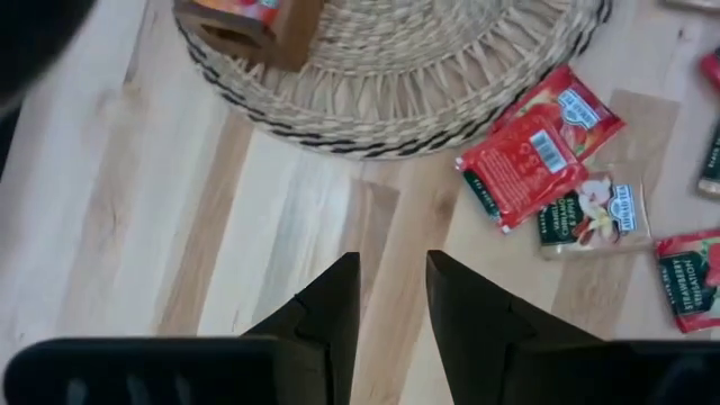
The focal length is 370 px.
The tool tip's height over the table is 0.176 meters.
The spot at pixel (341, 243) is 0.000 meters above the table.
